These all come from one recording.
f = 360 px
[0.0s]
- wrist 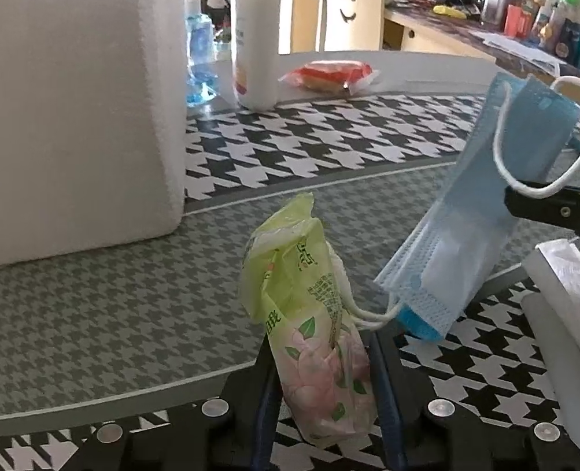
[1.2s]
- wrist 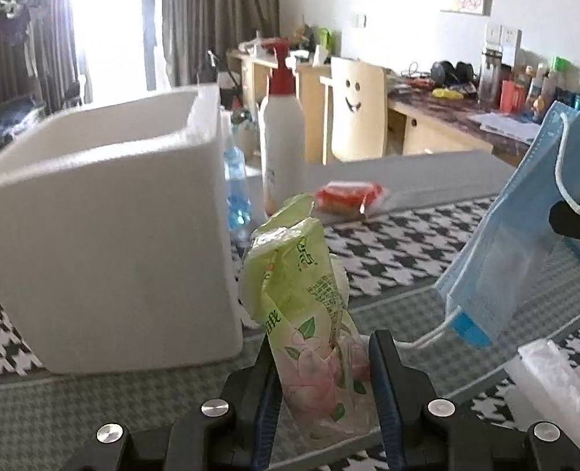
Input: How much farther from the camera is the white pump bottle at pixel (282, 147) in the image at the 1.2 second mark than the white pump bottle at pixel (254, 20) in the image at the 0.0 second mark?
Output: 3.1 in.
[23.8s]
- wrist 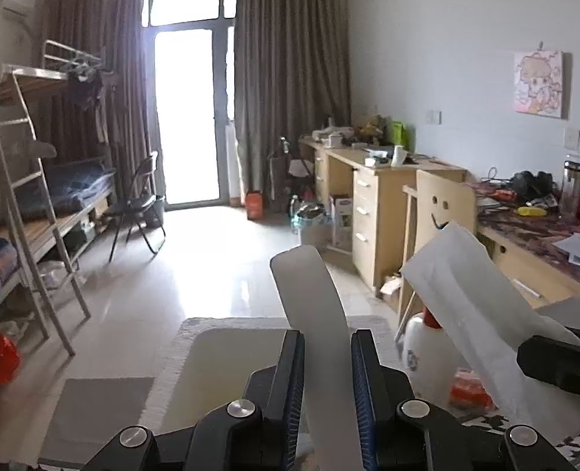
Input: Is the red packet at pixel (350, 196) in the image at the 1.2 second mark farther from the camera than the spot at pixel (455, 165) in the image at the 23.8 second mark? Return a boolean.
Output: False
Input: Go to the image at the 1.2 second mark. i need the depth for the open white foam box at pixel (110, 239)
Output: 6.9 in.
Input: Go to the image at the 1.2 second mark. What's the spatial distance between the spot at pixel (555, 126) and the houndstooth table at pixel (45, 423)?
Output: 14.7 in.
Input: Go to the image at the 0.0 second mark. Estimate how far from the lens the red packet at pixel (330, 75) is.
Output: 13.0 in.
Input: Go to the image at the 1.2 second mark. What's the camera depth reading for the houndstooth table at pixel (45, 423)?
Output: 7.4 in.
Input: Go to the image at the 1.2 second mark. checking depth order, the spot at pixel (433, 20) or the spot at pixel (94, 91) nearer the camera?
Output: The spot at pixel (433, 20).
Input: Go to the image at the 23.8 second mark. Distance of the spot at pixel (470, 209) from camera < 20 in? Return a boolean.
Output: False
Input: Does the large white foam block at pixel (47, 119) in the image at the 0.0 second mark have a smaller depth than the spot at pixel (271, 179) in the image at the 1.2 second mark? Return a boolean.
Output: True
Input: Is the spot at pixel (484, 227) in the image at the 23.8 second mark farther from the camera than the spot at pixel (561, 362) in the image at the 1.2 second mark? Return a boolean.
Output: True
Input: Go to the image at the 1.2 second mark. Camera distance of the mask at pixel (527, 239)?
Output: 6.8 in.
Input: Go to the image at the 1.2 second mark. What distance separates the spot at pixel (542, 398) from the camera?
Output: 7.0 in.
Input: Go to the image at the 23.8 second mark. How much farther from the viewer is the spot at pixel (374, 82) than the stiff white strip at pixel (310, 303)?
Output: 108.9 in.
